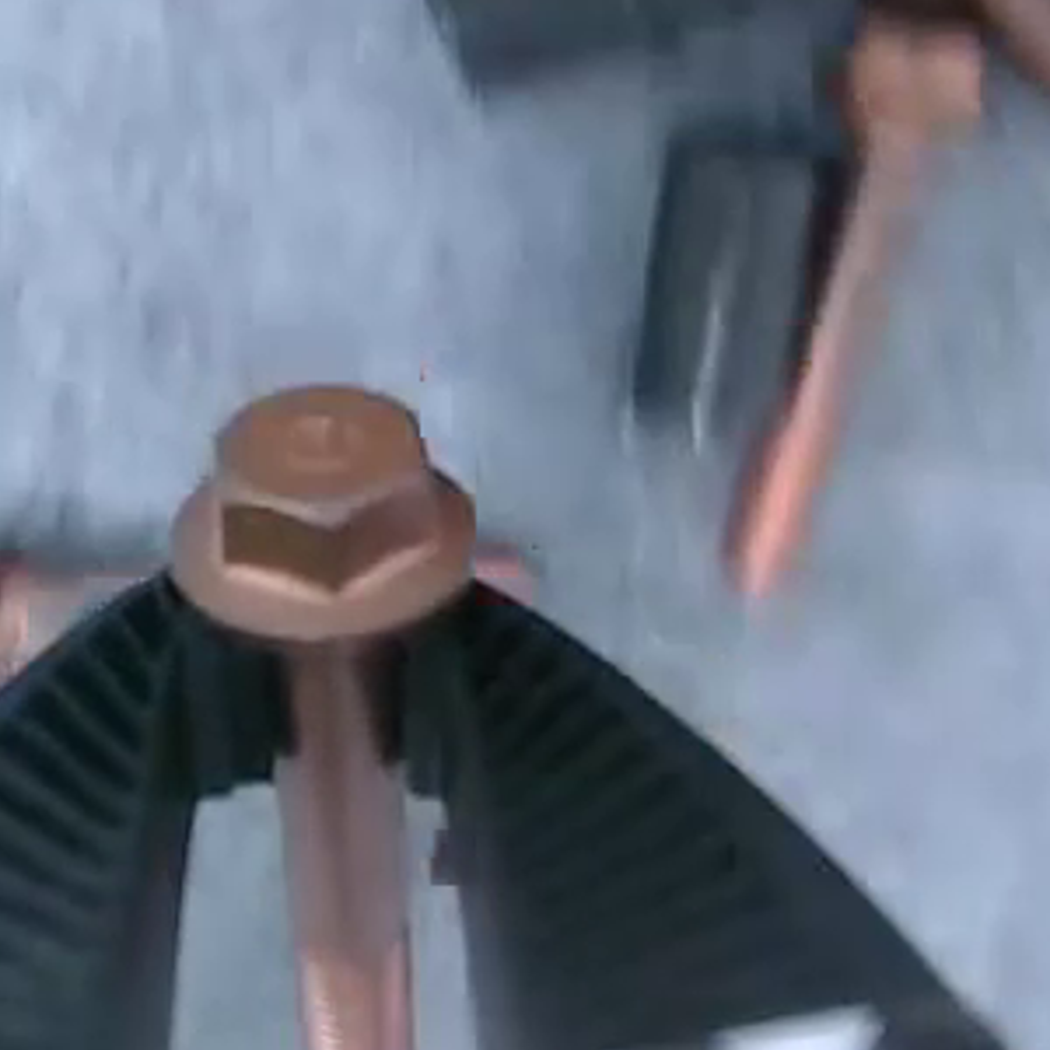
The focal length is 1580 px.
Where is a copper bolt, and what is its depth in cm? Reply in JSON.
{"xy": [915, 71], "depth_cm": 17.3}
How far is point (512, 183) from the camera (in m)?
0.188
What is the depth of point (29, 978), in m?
0.085
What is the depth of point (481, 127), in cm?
18.5
